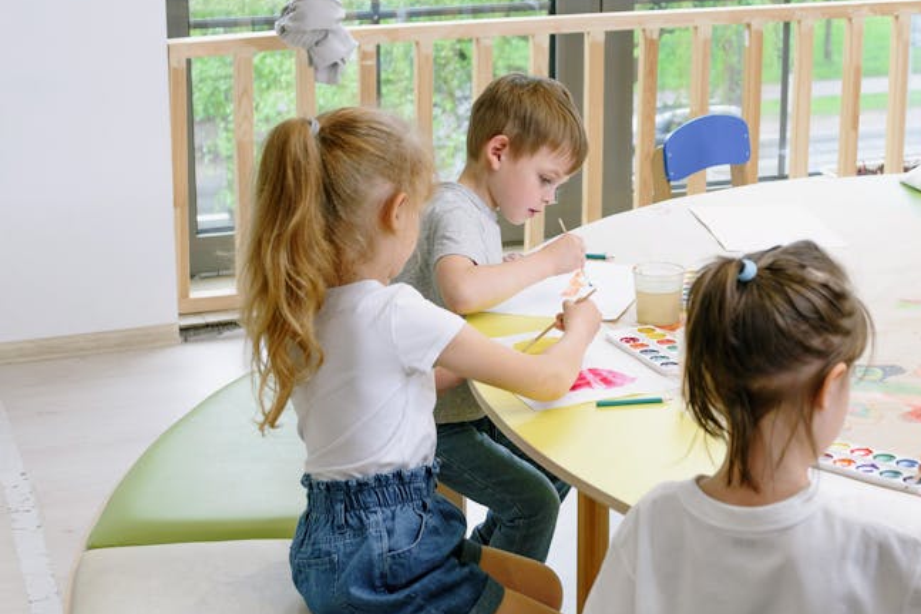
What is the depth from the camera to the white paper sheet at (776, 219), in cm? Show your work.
Edges: (691, 208), (842, 244)
Physical size parallel to the image plane ≈ 23.9 cm
Size in the image = sqrt((842 - 691)^2 + (244 - 208)^2) = 155 px
Focal length ≈ 1640 px
Distance from the camera = focal length * physical size / size in the image = 1640 * 23.9 / 155 = 252.9 cm
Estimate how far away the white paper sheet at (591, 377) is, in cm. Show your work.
Edges: (521, 400), (663, 391)
Physical size parallel to the image plane ≈ 16.6 cm
Size in the image = sqrt((663 - 521)^2 + (400 - 391)^2) = 142 px
Distance from the camera = focal length * physical size / size in the image = 1640 * 16.6 / 142 = 191.7 cm
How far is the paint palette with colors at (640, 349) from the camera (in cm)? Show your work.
Edges: (607, 337), (682, 344)
Physical size parallel to the image plane ≈ 9.3 cm
Size in the image = sqrt((682 - 607)^2 + (344 - 337)^2) = 75 px
Distance from the camera = focal length * physical size / size in the image = 1640 * 9.3 / 75 = 203.4 cm
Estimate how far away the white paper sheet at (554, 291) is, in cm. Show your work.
Edges: (502, 304), (627, 311)
Physical size parallel to the image plane ≈ 17.0 cm
Size in the image = sqrt((627 - 502)^2 + (311 - 304)^2) = 125 px
Distance from the camera = focal length * physical size / size in the image = 1640 * 17.0 / 125 = 223.0 cm
